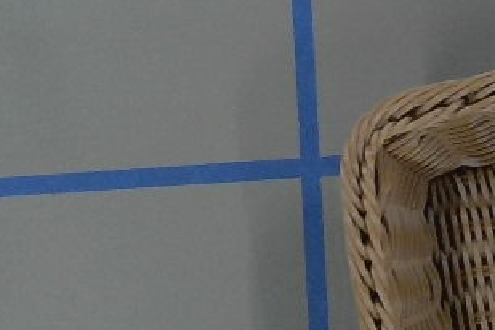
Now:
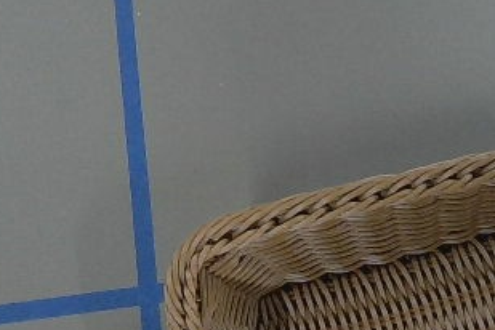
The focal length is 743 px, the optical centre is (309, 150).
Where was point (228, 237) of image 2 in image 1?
[412, 115]
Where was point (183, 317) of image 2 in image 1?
[359, 197]
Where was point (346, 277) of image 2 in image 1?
out of view
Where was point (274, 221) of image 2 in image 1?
[464, 101]
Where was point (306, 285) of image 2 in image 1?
[482, 170]
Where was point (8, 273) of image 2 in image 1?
[169, 134]
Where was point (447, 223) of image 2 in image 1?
out of view
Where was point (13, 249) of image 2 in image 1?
[174, 110]
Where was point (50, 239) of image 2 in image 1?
[211, 102]
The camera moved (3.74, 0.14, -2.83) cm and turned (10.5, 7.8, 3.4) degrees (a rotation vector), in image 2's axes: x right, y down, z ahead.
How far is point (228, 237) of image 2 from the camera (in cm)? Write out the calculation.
Same point in image 1: (412, 115)
Lens distortion: small
Corrected for the turn = (412, 115) rotated by (-10.5, -7.8, -3.4) degrees = (312, 249)
Parallax in x = 312 - 228 = 84 px
Pixels from centre = 312 - 309 = 3 px
Depth = (focal length * move right - pixels from centre * move ahead) / parallax = (743 * 3.74 - 3 * (-2.83)) / 84 = (2778.82 - (-8.49)) / 84 = 2787.31 / 84 = 33.2 cm
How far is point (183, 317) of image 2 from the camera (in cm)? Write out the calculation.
Same point in image 1: (359, 197)
Lens distortion: small
Corrected for the turn = (359, 197) rotated by (-10.5, -7.8, -3.4) degrees = (264, 337)
Parallax in x = 264 - 183 = 81 px
Pixels from centre = 264 - 309 = -45 px
Depth = (focal length * move right - pixels from centre * move ahead) / parallax = (743 * 3.74 - (-45) * (-2.83)) / 81 = (2778.82 - 127.35) / 81 = 2651.47 / 81 = 32.7 cm
